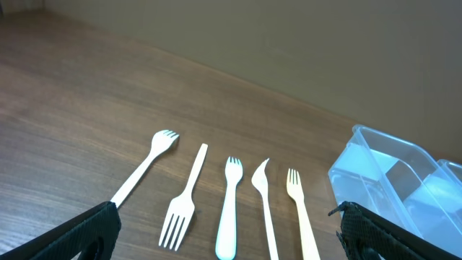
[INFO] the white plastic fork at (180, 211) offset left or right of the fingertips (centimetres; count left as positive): 6
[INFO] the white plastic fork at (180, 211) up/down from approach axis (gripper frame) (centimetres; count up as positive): -13
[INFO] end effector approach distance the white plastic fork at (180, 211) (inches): 5
